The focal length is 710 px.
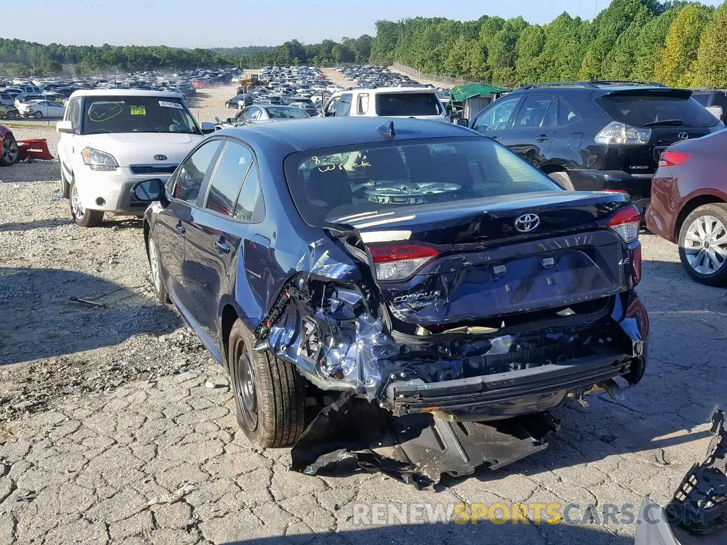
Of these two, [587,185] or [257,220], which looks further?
[587,185]

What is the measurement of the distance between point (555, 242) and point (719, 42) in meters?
39.3

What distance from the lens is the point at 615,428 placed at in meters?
3.90

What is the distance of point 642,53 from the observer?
155 feet

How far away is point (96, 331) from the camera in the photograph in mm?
5617

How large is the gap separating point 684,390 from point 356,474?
86.9 inches

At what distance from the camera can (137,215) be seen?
380 inches

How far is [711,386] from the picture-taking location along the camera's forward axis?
4395mm

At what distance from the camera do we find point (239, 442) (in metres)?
3.85

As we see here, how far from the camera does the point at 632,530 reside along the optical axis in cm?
300

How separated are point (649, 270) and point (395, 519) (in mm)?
4965

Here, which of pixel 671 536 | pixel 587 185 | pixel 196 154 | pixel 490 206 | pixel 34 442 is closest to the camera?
pixel 671 536

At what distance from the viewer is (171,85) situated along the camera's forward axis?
257ft

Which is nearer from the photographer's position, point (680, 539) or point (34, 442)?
point (680, 539)

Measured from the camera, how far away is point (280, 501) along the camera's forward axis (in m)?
3.27

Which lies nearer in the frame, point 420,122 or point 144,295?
point 420,122

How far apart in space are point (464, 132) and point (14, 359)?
353 centimetres

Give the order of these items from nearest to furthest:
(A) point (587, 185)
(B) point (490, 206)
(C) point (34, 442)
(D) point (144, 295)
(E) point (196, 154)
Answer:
(B) point (490, 206) < (C) point (34, 442) < (E) point (196, 154) < (D) point (144, 295) < (A) point (587, 185)

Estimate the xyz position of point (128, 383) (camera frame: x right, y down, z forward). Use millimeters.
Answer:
(-1551, 734, 4668)

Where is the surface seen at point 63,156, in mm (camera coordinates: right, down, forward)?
(-4538, -1758, 10695)

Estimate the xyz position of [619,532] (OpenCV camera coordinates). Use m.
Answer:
(1.08, 1.10, 2.98)

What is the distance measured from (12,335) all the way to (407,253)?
13.0 ft

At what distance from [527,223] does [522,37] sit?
76140 millimetres
